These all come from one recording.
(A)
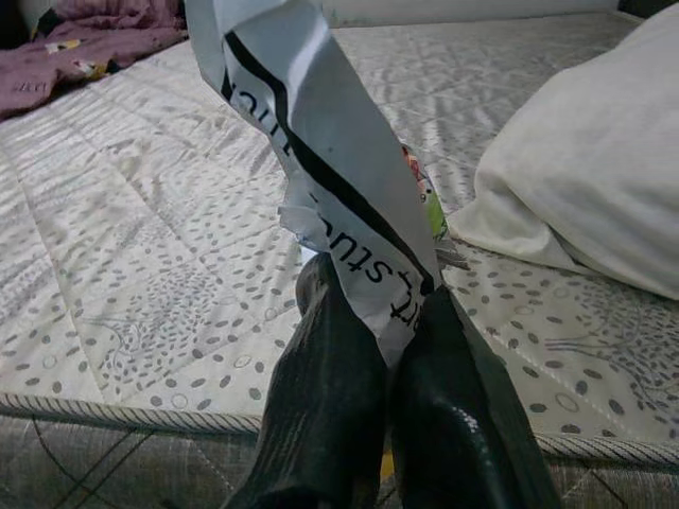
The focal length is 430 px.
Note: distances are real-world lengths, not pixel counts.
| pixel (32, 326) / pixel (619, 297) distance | 39.1 cm. |
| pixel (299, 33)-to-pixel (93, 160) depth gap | 48.4 cm. |
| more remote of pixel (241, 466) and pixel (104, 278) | Pixel (104, 278). |
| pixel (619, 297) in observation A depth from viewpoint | 27.7 cm. |
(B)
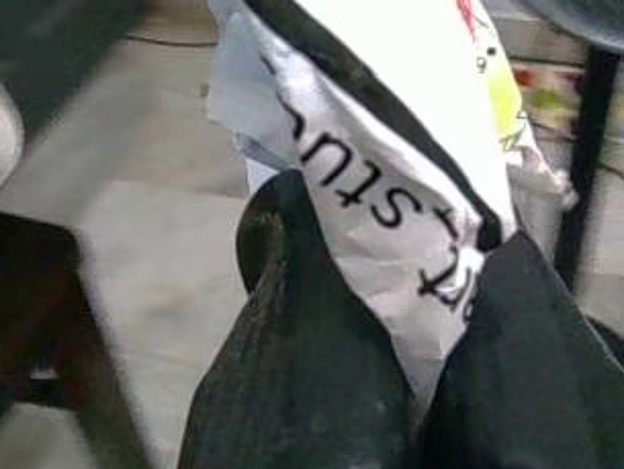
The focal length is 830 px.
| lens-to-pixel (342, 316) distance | 6.2 cm. |
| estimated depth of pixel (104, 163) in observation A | 53.6 cm. |
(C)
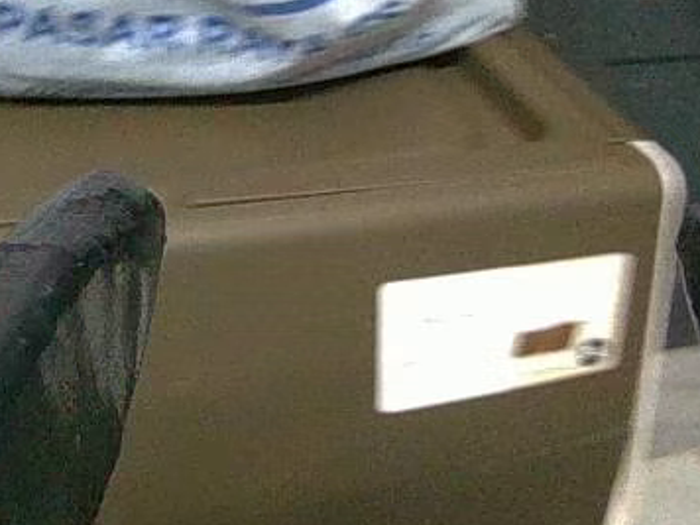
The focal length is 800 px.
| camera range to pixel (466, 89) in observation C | 36.9 cm. |
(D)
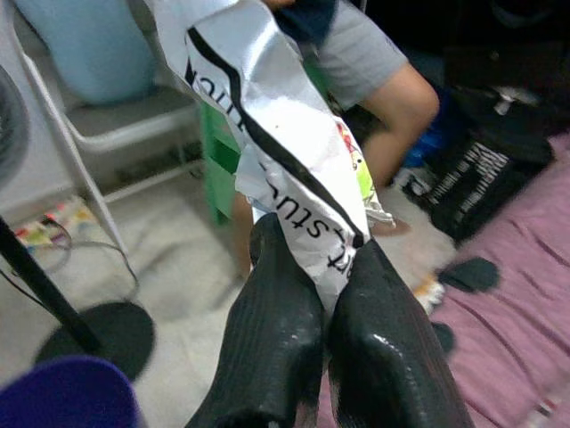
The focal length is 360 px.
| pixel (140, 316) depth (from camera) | 94.9 cm. |
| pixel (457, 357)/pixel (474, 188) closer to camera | Pixel (457, 357). |
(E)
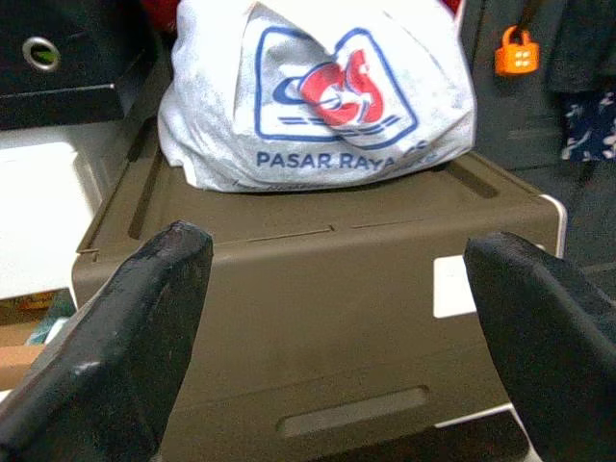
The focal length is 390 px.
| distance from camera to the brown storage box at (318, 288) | 29.2 cm. |
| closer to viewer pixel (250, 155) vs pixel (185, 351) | Pixel (185, 351). |
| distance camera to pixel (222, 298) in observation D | 100.3 cm. |
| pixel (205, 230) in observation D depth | 120.8 cm. |
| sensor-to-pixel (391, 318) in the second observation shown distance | 6.2 cm. |
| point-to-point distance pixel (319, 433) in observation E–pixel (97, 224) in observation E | 24.8 cm. |
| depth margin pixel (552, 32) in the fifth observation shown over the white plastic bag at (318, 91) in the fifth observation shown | 36.9 cm. |
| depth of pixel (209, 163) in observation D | 106.6 cm. |
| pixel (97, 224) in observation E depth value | 30.1 cm. |
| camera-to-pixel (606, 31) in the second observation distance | 48.3 cm. |
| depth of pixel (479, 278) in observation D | 47.2 cm. |
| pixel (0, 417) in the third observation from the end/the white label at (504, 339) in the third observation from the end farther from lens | The white label at (504, 339) in the third observation from the end. |
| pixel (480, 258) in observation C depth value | 29.0 cm. |
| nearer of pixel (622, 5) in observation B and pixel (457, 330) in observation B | Pixel (457, 330) in observation B. |
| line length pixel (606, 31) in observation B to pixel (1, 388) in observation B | 42.7 cm. |
